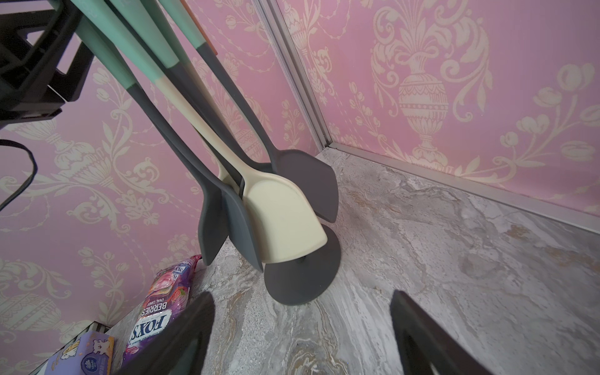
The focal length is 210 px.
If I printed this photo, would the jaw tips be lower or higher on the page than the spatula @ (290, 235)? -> lower
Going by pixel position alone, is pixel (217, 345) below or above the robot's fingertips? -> below
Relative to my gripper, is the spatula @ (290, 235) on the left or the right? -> left
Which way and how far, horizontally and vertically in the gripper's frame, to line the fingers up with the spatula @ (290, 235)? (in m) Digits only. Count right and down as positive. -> (-0.011, 0.054)
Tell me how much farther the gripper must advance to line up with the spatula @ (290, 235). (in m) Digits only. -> 0.111
